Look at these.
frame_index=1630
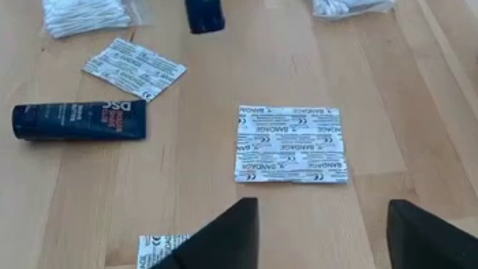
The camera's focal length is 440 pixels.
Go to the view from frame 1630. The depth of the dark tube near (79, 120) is thirty-eight centimetres.
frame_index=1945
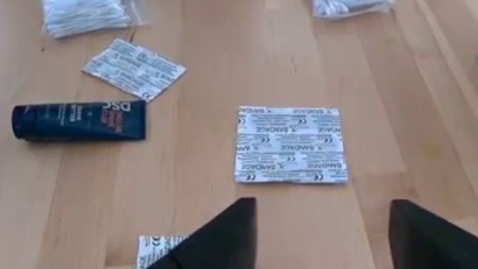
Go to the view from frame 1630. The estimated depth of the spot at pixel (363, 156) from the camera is thirty-six centimetres.
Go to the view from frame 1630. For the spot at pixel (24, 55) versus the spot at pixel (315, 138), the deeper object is the spot at pixel (24, 55).
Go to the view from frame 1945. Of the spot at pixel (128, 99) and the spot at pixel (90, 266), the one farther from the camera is the spot at pixel (128, 99).
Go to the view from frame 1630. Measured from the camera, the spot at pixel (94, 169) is thirty-seven centimetres away.
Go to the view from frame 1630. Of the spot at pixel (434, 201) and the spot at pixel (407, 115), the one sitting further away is the spot at pixel (407, 115).
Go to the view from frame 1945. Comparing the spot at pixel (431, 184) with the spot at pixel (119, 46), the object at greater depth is the spot at pixel (119, 46).
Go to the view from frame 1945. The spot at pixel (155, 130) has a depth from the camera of forty centimetres.
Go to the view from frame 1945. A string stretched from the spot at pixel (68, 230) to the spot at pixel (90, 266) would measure four centimetres.
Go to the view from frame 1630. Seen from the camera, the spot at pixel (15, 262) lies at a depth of thirty-two centimetres.
